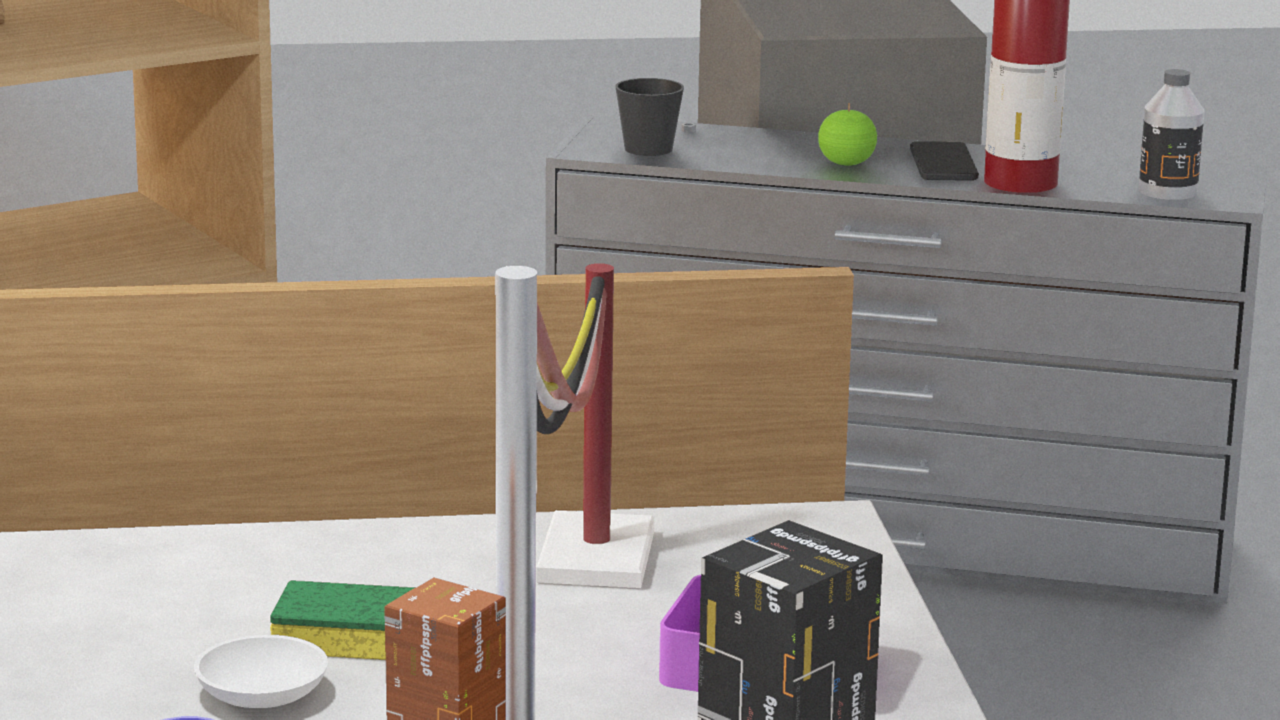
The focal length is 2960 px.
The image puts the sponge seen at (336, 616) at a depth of 1.87 m.
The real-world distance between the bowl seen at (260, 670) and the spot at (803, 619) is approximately 0.47 m.
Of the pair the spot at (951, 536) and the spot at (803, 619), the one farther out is the spot at (951, 536).
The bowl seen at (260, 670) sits 1.84 m from the camera.
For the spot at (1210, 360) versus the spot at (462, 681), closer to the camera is the spot at (462, 681).
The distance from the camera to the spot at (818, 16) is 3.83 m.
